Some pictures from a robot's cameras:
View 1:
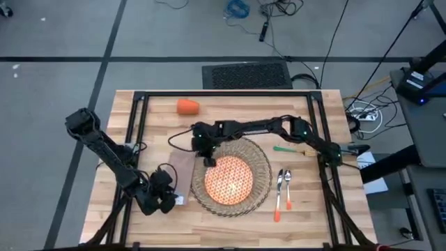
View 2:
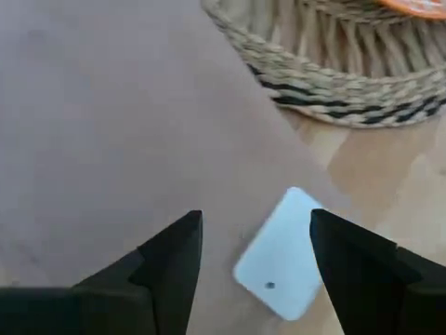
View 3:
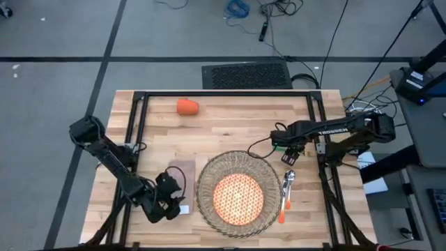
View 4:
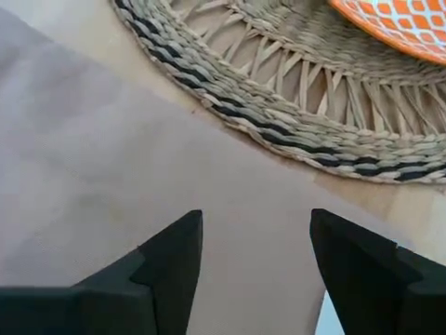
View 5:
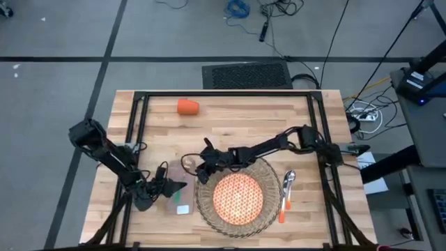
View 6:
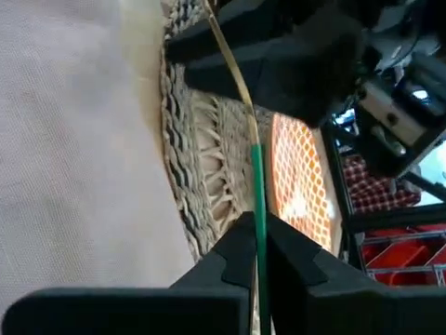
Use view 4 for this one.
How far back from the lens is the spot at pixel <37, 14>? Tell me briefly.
I'd estimate 164 millimeters.
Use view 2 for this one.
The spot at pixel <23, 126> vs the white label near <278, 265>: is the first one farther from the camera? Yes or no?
No
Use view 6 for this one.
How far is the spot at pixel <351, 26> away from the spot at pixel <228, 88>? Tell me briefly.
approx 65 millimeters
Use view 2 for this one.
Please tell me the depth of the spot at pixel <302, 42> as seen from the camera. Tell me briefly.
Roughly 163 millimeters.
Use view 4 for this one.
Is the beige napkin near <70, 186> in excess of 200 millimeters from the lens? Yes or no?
No
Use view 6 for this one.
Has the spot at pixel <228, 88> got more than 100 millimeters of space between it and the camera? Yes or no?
Yes
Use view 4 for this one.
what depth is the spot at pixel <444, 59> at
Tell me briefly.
It's 169 millimeters away.
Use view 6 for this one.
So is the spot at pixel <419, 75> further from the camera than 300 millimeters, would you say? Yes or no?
No
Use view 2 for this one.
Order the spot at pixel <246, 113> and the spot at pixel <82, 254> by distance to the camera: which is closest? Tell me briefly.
The spot at pixel <82, 254> is in front.
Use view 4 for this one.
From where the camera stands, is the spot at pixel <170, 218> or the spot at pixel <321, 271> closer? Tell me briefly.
That's the spot at pixel <321, 271>.
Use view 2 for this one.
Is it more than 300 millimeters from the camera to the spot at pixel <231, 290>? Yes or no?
No
